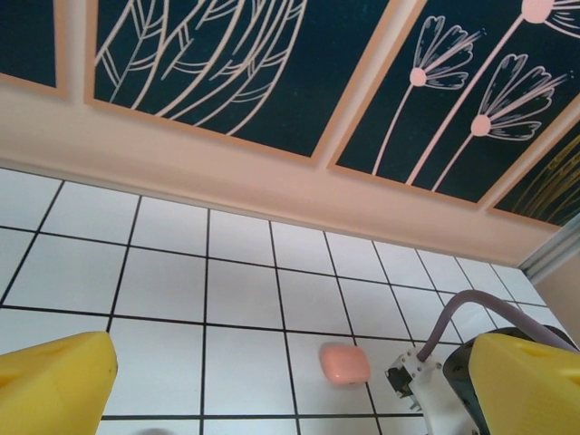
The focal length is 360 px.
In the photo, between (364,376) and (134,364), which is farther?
(364,376)

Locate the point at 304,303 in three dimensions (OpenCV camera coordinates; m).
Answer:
(0.022, 0.114, 0.491)

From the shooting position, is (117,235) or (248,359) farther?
(117,235)

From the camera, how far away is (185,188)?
1.843ft

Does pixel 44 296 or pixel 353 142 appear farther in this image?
pixel 353 142

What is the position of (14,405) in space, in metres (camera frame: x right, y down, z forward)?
(-0.047, 0.032, 0.062)

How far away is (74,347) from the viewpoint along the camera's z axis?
3.25 inches

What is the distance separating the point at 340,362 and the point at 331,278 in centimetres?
14.7

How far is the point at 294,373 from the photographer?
41.0cm

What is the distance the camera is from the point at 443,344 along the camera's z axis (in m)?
0.53

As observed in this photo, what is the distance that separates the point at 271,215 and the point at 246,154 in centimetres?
11.6

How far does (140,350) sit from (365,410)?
0.850 ft

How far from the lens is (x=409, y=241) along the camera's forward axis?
0.70 m

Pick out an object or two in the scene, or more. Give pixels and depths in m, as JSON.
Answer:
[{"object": "back wall", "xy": [271, 182], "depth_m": 0.579}, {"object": "coral-salmon case", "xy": [343, 363], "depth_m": 0.422}]

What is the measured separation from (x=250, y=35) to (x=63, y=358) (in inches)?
16.93

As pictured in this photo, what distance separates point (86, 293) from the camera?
0.39m

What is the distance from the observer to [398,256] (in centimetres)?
65.2

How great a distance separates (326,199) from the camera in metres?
0.62
